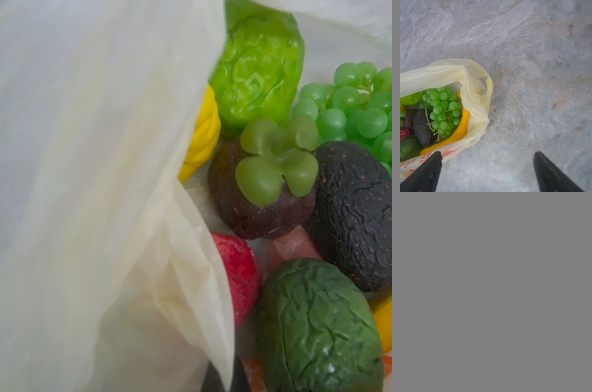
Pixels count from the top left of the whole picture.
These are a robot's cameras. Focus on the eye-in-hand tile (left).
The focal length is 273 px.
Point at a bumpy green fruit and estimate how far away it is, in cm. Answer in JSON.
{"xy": [317, 351], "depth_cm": 9.7}
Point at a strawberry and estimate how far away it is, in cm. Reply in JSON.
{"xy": [238, 274], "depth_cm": 11.8}
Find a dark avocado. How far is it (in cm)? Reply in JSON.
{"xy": [356, 215], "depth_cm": 13.5}
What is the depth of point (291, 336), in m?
0.102
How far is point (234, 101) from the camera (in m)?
0.127
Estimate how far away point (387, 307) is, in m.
0.139
